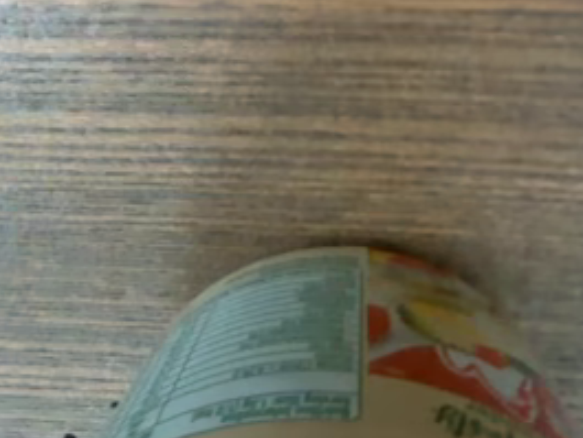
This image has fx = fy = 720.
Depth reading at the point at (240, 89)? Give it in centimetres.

10.6

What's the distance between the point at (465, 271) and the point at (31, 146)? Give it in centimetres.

7.0

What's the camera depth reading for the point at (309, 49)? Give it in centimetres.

10.3

